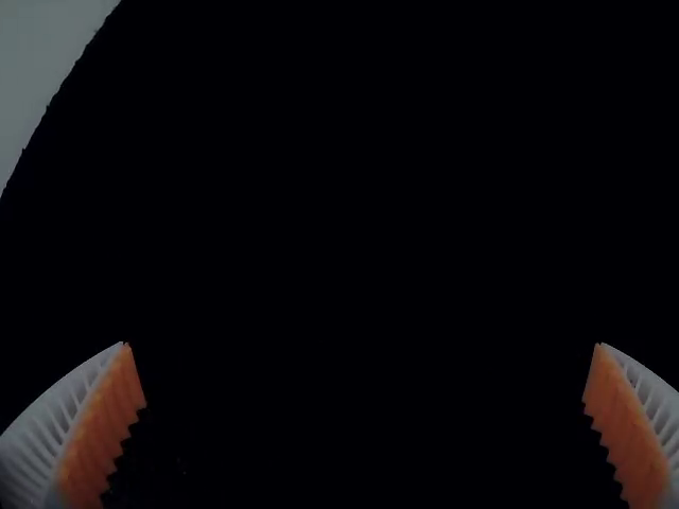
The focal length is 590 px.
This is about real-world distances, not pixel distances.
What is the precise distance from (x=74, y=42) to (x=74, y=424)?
14.05 inches

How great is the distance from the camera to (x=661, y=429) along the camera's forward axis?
9.4 cm

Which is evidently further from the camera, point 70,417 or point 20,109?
point 20,109

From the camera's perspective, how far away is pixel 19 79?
32.5cm

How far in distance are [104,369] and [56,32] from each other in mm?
368

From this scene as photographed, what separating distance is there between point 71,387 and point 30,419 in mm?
13

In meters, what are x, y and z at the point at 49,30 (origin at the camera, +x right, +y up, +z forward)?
(-0.251, 0.184, 0.352)

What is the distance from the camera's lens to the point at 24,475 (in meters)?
0.079

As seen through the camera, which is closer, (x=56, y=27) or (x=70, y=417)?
(x=70, y=417)

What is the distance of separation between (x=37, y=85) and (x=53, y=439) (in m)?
0.330

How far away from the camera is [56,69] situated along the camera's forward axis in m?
0.331

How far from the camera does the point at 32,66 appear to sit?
33.1 centimetres

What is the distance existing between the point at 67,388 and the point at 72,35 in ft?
1.174

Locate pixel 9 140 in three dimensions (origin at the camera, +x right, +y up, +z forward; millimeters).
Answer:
(-233, 80, 298)

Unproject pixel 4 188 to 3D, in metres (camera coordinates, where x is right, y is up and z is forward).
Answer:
(-0.210, 0.044, 0.269)

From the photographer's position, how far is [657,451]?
0.297ft

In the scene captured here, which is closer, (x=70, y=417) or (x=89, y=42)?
(x=70, y=417)

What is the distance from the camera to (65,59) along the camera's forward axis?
1.101 feet

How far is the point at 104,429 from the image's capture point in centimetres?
10.1

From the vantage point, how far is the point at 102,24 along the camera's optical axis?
0.356 m
